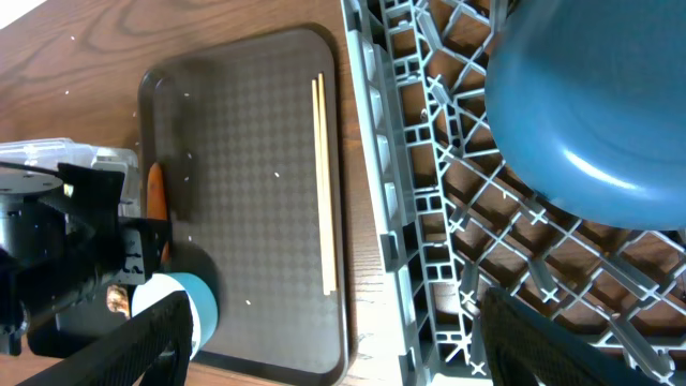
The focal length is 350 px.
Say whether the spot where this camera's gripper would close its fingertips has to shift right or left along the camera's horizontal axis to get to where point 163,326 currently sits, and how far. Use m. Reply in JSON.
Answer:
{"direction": "left", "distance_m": 0.038}

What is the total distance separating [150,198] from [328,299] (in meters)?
0.280

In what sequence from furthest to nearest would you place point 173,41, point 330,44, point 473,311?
point 173,41, point 330,44, point 473,311

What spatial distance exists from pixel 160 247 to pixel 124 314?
19.4 cm

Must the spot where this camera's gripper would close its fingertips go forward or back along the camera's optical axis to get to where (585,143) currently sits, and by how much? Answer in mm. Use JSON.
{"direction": "forward", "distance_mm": 107}

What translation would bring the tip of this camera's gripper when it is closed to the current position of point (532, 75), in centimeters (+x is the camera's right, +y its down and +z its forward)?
(11.9, -10.6, 11.9)

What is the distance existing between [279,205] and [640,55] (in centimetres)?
34.0

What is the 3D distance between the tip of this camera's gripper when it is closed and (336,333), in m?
0.326

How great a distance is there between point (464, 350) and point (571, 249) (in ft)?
0.439

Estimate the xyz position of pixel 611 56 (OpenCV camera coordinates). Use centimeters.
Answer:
(15.3, -7.6, 19.4)

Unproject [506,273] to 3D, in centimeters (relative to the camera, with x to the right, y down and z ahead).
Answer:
(15.5, 7.7, 32.2)

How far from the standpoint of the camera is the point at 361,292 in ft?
1.257

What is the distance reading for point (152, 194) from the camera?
0.470m

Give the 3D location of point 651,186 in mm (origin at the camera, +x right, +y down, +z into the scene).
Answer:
(176, -3, 195)

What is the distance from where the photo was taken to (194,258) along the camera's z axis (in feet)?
1.554

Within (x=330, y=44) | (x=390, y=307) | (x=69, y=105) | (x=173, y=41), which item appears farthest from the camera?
(x=69, y=105)

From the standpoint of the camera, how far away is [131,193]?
493mm

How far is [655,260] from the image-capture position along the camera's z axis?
0.278 meters

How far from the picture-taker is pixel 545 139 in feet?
0.702

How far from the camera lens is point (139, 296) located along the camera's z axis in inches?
17.60

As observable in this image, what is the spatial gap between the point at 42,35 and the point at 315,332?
66.3cm

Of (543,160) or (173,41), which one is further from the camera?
(173,41)

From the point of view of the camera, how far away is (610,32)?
0.636 ft

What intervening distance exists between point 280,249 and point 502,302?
0.356 meters

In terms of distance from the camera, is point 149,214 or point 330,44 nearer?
point 330,44

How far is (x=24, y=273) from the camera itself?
0.276m

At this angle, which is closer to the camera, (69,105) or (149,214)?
(149,214)
